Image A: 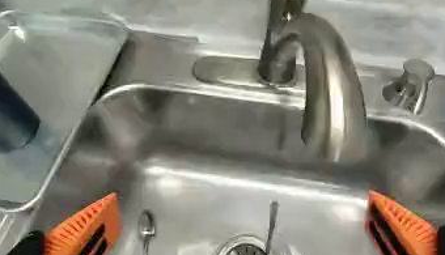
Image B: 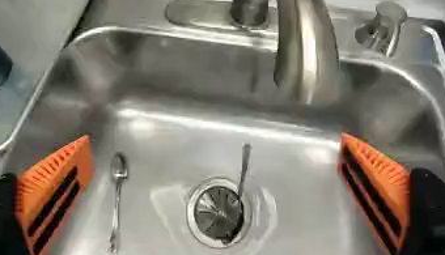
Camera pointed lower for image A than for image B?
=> No.
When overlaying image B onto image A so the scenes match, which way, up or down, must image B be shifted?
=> Down.
